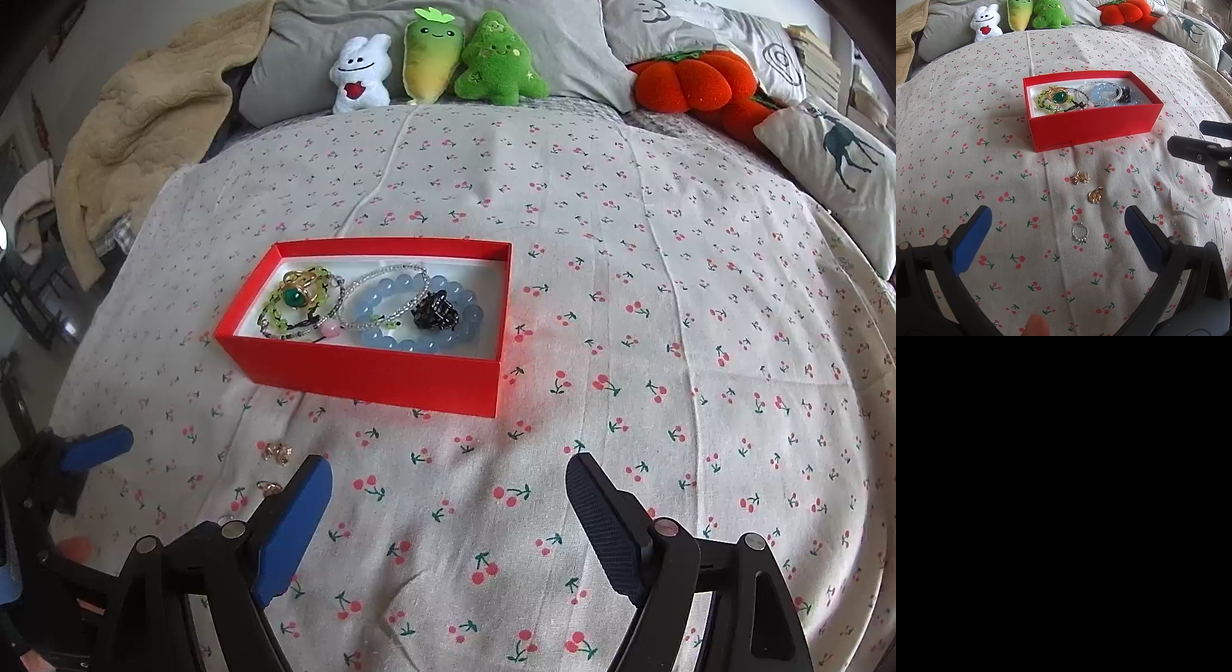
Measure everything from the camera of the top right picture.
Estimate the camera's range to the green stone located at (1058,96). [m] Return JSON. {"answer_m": 0.181}
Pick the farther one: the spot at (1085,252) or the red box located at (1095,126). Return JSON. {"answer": "red box located at (1095,126)"}
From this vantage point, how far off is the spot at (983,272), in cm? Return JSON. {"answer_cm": 12.0}
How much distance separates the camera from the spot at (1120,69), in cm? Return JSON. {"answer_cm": 30.1}
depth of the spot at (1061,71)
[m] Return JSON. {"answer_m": 0.272}
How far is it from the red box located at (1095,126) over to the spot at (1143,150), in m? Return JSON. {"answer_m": 0.077}
